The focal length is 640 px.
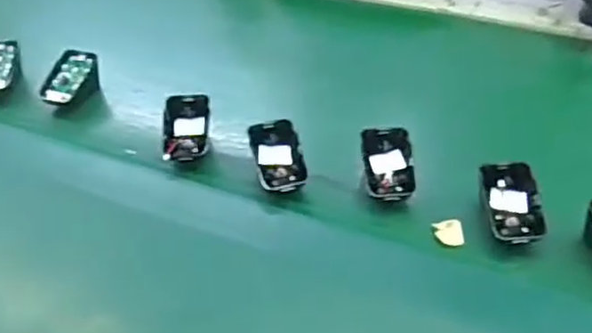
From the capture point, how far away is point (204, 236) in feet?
1.769

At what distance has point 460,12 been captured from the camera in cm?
82.9

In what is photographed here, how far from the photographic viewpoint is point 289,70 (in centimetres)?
105.3

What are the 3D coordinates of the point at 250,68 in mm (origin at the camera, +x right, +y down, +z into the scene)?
(-76, -162, 1056)

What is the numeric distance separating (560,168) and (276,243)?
1.624 ft

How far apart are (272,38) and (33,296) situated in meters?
0.643

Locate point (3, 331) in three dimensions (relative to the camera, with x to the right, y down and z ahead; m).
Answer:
(-0.217, 0.122, 0.473)

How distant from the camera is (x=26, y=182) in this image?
1.963 feet

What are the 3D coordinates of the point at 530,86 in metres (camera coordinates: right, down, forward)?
(0.314, -0.107, 0.874)

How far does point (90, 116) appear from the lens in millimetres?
685

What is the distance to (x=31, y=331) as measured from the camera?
0.476 metres

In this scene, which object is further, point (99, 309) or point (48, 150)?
point (48, 150)

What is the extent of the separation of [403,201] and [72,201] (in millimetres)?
297

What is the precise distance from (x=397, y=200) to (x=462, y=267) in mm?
83

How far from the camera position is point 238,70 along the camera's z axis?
105.5cm

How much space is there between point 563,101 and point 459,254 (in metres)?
0.410

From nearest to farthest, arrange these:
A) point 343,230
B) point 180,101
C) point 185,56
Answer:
1. point 343,230
2. point 180,101
3. point 185,56

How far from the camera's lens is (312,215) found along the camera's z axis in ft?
1.802

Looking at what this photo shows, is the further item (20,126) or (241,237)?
(20,126)

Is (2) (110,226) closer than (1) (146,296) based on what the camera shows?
No

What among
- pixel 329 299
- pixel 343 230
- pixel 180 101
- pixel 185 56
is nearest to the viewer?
pixel 329 299

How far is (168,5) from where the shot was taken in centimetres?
100.5

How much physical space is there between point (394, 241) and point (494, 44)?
0.476 m
